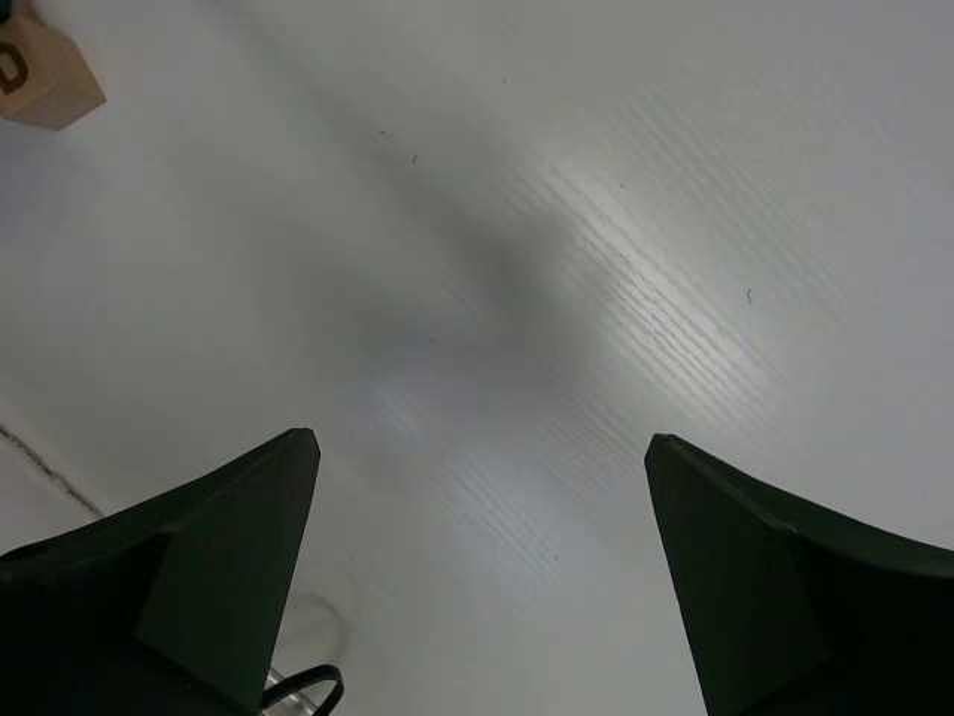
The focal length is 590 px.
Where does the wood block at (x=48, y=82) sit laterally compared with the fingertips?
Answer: 0.176 metres left, roughly.
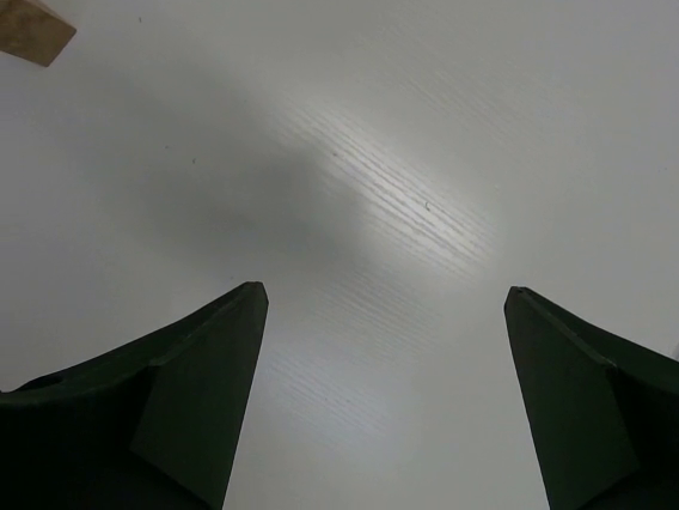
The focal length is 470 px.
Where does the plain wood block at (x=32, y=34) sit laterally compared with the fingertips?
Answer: 0.191 metres left, roughly.
